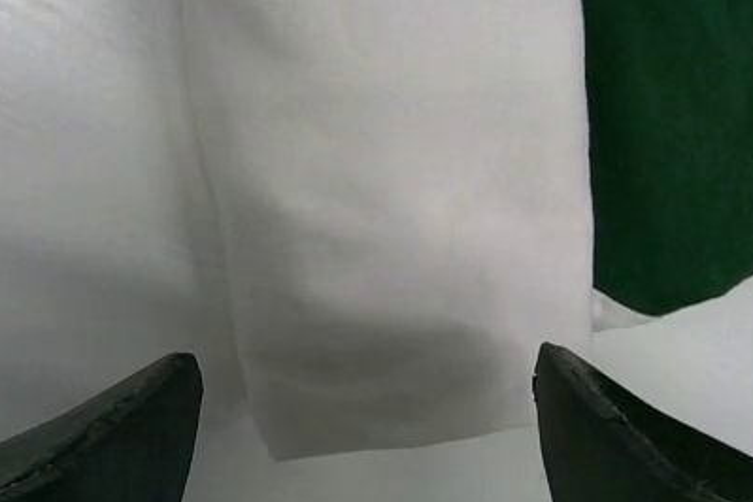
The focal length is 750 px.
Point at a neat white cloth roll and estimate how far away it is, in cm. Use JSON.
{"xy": [382, 8], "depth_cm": 14.8}
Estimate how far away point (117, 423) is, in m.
0.106
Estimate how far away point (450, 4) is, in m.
0.152
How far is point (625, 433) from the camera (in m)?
0.100
